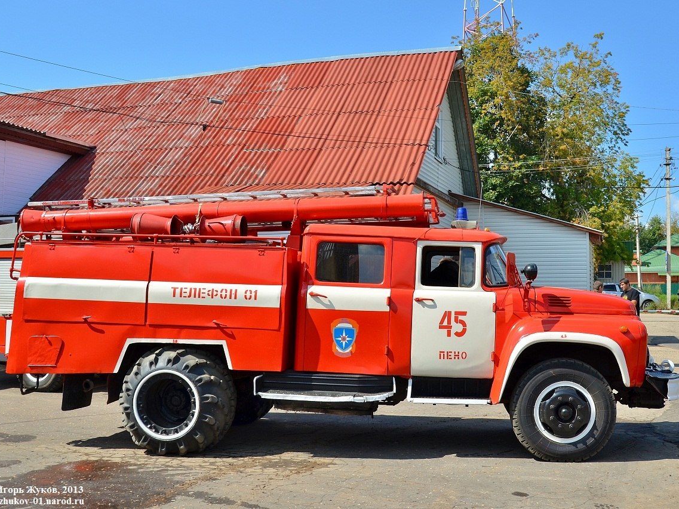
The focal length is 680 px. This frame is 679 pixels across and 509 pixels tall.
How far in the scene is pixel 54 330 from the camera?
25.7ft

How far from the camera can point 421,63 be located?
64.8ft

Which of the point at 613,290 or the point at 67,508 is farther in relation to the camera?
the point at 613,290

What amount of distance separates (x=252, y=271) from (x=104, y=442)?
288cm

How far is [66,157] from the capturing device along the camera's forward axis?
20.4 metres

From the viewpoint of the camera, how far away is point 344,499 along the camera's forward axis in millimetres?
5946

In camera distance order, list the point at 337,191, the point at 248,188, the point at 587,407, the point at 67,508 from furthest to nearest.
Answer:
the point at 248,188 → the point at 337,191 → the point at 587,407 → the point at 67,508

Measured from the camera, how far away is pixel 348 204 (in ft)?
26.6

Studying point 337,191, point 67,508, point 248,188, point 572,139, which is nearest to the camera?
point 67,508

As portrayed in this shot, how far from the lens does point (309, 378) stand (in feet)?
25.1

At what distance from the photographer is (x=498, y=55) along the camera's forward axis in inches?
1296

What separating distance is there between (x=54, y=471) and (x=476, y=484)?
4159 millimetres

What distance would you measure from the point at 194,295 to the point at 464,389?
10.5ft

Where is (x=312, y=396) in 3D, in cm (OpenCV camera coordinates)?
(-30, 156, 746)

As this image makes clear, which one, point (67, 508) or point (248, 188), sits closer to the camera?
point (67, 508)

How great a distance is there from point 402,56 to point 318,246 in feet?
46.1

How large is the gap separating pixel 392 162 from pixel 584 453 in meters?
10.4

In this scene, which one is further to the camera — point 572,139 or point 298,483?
point 572,139

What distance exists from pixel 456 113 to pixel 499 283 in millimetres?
15267

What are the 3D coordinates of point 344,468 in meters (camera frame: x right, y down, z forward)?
(0.05, 2.21, 7.06)

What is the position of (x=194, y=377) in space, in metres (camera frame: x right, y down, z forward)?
(-1.60, 1.36, 7.52)

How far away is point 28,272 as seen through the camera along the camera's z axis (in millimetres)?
7883

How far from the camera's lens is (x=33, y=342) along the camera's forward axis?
25.7ft
